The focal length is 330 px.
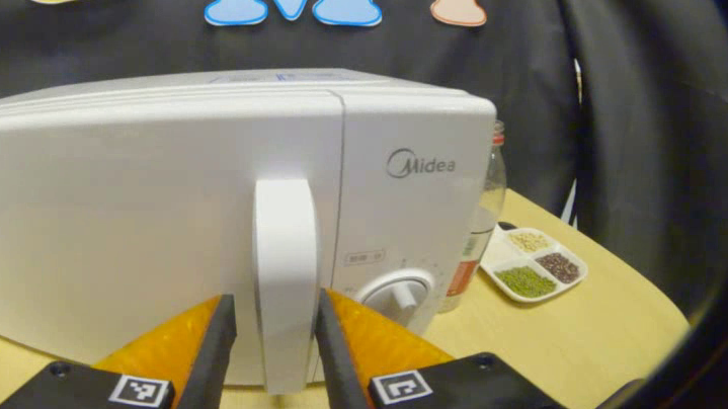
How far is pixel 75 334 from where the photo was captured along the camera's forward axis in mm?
131

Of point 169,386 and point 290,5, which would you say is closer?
point 169,386

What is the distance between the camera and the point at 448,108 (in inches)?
4.83

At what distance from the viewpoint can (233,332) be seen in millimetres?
122

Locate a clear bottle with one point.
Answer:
(484,217)

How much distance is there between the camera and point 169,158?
0.328ft

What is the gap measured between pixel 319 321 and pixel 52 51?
61.9cm

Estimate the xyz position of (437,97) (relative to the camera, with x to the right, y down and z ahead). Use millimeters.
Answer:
(32, -47, 124)

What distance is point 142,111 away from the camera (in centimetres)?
9.0

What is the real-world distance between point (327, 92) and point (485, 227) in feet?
0.67

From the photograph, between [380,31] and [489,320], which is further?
[380,31]

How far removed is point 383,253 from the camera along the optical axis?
0.486 ft

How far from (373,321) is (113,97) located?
0.15 meters

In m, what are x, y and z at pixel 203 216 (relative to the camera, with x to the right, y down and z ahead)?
(-0.062, 0.007, 0.115)

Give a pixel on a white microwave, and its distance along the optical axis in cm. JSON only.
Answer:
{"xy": [106, 227], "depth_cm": 10.4}

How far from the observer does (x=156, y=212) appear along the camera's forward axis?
0.11 m

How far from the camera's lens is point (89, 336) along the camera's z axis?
0.13 metres

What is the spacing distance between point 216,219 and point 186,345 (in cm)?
5.8

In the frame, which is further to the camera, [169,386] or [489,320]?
[489,320]
